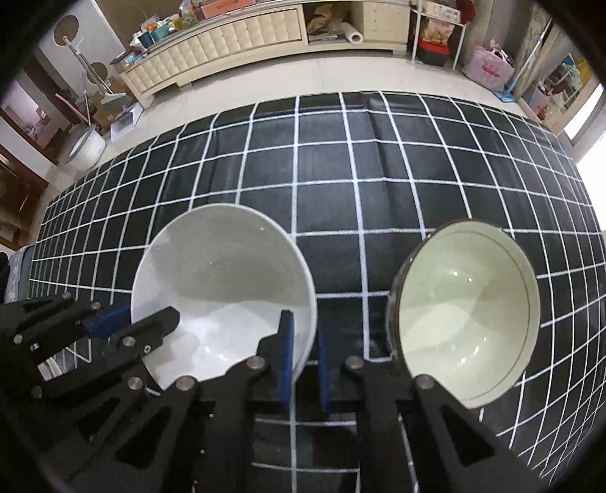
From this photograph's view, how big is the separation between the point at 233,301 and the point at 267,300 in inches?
1.01

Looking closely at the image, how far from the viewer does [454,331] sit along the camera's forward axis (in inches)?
5.41

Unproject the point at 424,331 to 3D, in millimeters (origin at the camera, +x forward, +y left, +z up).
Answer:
(142, -86, -52)

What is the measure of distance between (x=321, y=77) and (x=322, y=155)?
106.4 centimetres

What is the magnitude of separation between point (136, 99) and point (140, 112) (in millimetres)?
105

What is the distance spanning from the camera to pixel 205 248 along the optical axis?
141mm

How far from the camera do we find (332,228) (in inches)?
7.12

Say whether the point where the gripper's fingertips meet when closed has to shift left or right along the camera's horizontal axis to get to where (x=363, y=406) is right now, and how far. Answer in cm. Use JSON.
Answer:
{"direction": "right", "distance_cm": 1.8}

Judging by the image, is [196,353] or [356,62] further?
[356,62]

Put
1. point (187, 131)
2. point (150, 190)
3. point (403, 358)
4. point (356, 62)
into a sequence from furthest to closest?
1. point (356, 62)
2. point (187, 131)
3. point (150, 190)
4. point (403, 358)

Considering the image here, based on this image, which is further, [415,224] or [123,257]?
[123,257]

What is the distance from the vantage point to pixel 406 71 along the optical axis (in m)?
0.870

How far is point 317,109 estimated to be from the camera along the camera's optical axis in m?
0.224

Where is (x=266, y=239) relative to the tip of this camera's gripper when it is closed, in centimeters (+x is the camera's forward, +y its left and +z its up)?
(0.2, 2.2, 4.7)

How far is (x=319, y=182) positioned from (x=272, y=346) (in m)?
0.149

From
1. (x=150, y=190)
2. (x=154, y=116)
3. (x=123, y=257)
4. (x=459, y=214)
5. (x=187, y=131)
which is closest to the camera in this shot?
(x=459, y=214)

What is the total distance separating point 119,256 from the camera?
208 mm

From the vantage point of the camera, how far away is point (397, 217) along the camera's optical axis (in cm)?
17.6

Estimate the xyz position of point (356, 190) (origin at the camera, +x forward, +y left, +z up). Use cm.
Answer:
(18.8, -4.5, 5.7)

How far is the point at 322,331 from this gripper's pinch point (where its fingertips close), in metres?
0.028

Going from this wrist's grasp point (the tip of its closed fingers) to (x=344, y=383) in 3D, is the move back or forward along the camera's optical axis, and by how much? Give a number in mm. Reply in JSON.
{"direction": "back", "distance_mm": 57}

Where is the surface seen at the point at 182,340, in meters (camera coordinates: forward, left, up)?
(0.134, 0.081, -0.056)

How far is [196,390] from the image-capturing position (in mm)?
62

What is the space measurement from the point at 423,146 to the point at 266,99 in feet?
3.210

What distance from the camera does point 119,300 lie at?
192mm

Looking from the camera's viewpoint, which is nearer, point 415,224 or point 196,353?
point 196,353

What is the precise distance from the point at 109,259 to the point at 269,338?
25.2 centimetres
